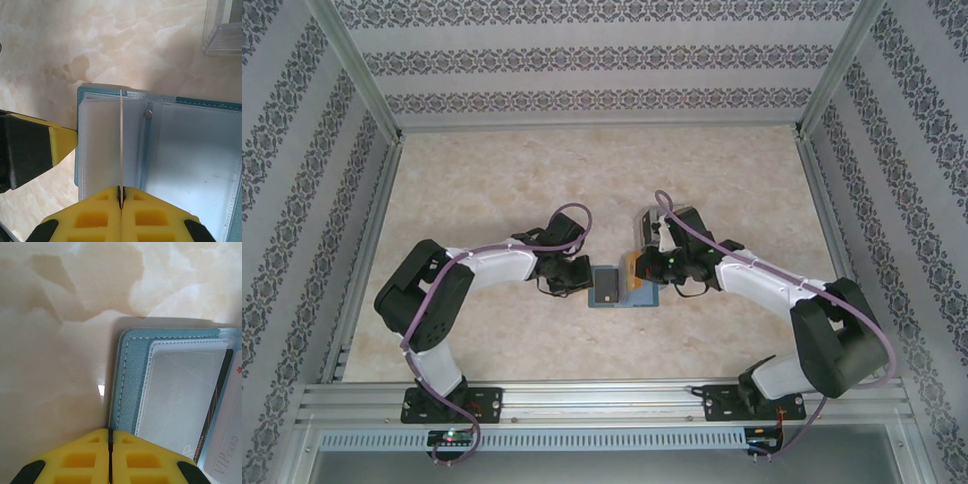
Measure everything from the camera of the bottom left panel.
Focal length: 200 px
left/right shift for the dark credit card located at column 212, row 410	0.064 meters right
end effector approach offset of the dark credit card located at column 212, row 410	0.032 meters
